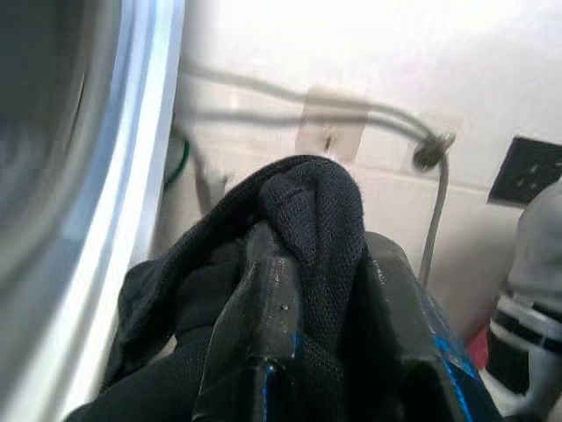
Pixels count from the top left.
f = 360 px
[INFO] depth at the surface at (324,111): 44.1 centimeters
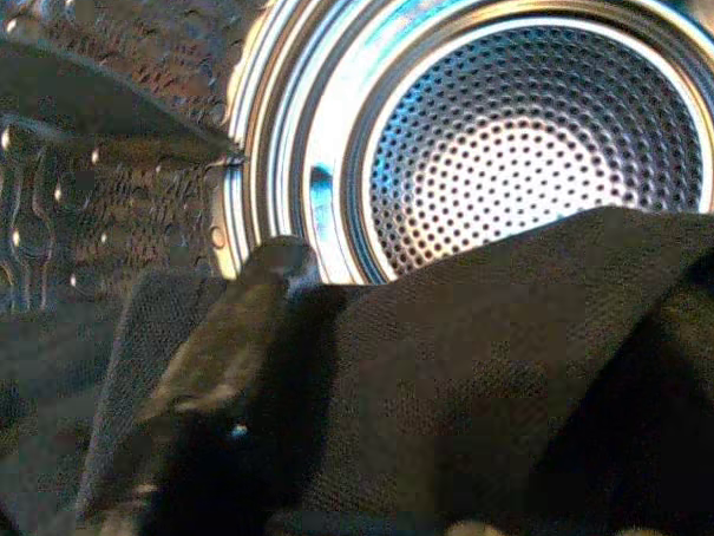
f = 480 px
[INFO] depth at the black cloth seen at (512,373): 6.2 centimeters
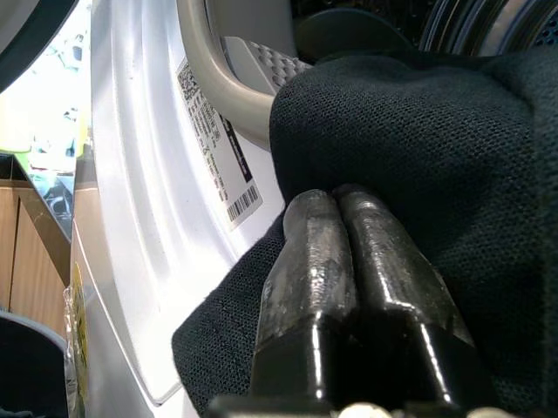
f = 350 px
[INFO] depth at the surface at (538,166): 6.3 centimeters
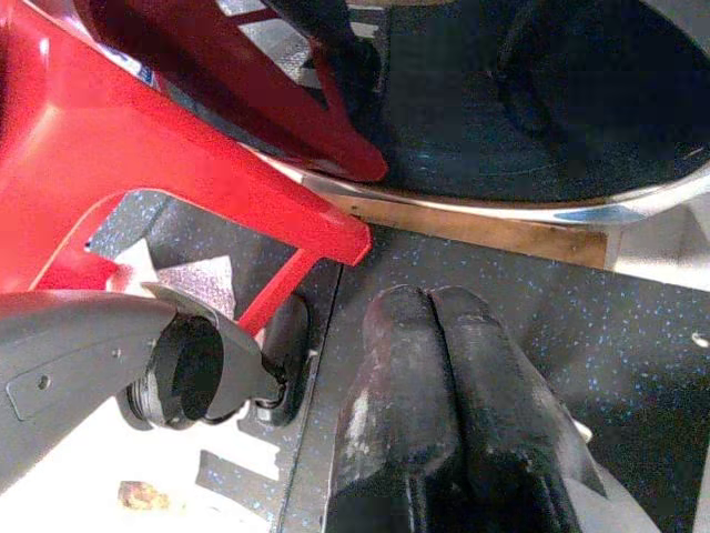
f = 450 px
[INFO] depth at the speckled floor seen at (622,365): 58.2 centimeters
